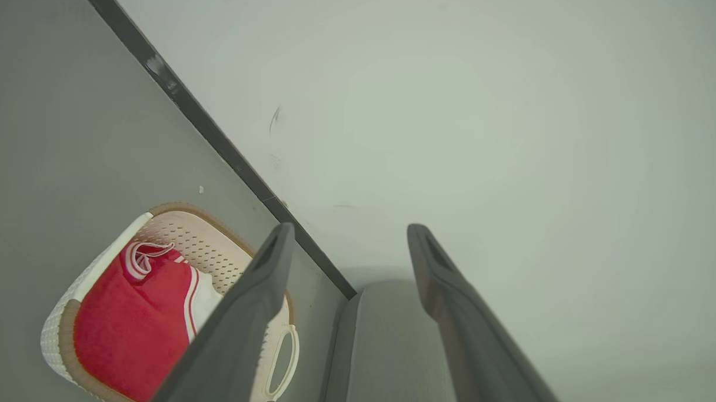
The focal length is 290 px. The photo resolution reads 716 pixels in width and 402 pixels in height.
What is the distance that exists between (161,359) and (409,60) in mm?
549

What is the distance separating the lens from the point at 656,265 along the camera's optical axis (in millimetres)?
672

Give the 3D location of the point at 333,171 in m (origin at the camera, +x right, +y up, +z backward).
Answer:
(-0.053, 0.065, -0.643)

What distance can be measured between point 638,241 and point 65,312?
986mm

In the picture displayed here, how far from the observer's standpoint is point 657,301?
2.468ft

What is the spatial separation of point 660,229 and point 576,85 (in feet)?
1.386

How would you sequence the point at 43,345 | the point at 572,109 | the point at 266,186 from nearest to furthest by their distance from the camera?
the point at 43,345 < the point at 572,109 < the point at 266,186

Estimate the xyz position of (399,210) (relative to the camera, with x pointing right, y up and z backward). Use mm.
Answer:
(98, -22, -686)

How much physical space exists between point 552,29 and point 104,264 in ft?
2.133

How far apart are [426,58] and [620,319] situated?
0.942m

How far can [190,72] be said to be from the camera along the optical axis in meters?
0.535

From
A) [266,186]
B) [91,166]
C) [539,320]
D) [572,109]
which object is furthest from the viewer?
[539,320]

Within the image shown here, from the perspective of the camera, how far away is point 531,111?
50.2cm

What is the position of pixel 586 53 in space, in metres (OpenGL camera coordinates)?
(0.360, 0.233, -0.431)

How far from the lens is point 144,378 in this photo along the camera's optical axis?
0.309 meters

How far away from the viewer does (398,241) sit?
0.752 m

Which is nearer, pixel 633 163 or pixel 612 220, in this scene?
pixel 633 163

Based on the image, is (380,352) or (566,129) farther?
(380,352)

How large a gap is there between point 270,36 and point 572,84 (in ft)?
1.693

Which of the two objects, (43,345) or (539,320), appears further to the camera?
(539,320)

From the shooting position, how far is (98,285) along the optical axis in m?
0.307

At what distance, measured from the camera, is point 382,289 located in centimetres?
78.1

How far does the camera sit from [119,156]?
1.474 ft
